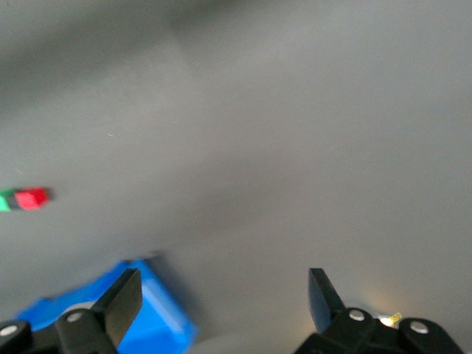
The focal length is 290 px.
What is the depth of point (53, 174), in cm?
62.5
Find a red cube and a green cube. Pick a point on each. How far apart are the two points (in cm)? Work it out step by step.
Red cube: pixel (32, 198), depth: about 62.0 cm
Green cube: pixel (2, 200), depth: about 63.2 cm
Gap in the image plane: about 7.6 cm
Depth gap = 63.2 - 62.0 = 1.2 cm
Straight-line distance = sqrt(gap in the image plane^2 + depth gap^2) = sqrt(7.6^2 + 1.2^2) = 7.7 cm
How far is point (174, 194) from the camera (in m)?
0.626
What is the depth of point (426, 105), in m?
0.534
